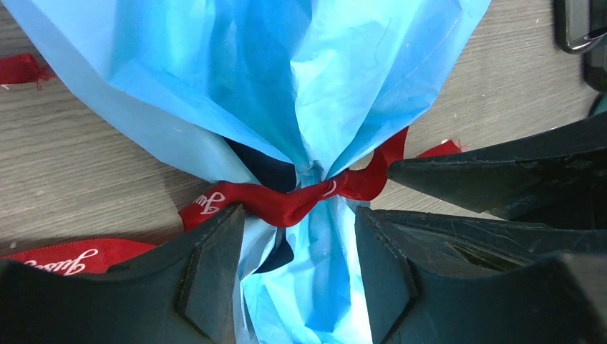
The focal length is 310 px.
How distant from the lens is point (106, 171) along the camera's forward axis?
155 mm

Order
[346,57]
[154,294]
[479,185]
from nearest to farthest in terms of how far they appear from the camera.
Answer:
1. [154,294]
2. [346,57]
3. [479,185]

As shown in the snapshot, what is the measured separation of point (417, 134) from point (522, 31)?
0.17 meters

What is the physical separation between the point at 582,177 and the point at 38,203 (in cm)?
24.7

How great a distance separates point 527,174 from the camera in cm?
14.1

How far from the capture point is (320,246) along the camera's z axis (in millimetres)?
199

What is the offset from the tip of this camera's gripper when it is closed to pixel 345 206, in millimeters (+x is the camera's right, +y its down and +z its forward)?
(25, 0, 15)

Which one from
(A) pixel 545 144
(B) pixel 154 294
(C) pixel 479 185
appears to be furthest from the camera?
(C) pixel 479 185

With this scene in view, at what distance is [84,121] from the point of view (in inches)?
5.68

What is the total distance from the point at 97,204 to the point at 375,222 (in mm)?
139

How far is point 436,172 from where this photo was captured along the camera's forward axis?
0.528ft

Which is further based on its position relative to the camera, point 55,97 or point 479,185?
point 479,185

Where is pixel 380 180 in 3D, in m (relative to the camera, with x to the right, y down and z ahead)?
(0.045, 0.005, 0.179)

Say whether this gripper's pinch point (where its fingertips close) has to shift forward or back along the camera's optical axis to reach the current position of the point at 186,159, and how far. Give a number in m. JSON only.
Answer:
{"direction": "back", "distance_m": 0.025}

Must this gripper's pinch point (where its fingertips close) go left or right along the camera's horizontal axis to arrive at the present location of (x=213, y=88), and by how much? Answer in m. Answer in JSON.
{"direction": "left", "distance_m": 0.039}

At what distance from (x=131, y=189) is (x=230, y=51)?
0.09 meters

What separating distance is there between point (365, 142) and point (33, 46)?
15.1 centimetres

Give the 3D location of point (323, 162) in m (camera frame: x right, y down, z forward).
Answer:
(0.009, -0.005, 0.137)

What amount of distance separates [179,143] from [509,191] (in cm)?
15.8

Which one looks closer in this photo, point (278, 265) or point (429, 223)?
point (429, 223)

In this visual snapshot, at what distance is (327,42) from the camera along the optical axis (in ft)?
0.35

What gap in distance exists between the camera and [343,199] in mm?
162

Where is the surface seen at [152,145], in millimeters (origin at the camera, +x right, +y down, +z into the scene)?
(-58, -10, 118)

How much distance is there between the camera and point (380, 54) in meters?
0.12

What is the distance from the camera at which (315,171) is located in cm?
14.1

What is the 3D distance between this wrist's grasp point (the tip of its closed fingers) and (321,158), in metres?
0.03
